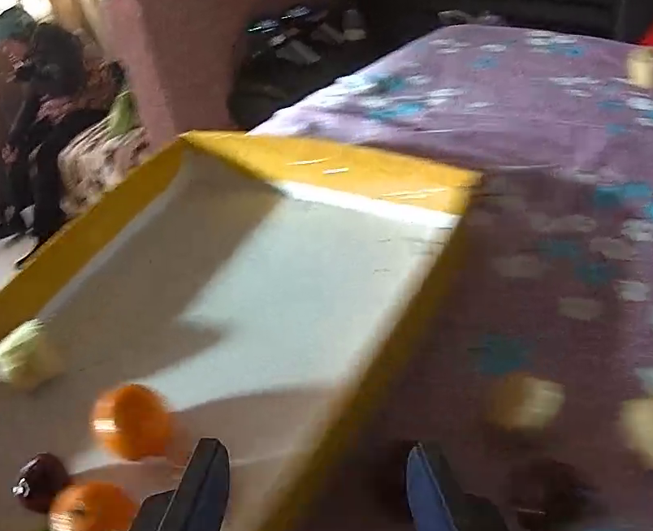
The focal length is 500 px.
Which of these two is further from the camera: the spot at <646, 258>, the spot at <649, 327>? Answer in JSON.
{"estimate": "spot at <646, 258>"}
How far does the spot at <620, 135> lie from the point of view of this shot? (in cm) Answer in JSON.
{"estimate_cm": 34.5}
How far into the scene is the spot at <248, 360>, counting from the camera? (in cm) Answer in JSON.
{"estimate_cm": 23.9}
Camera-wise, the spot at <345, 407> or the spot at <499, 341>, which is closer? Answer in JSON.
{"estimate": "spot at <345, 407>"}
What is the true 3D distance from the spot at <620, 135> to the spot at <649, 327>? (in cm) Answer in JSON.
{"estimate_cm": 21.0}
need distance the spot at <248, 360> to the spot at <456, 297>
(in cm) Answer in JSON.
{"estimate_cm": 11.0}
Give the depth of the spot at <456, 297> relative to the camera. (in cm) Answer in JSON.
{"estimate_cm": 24.9}
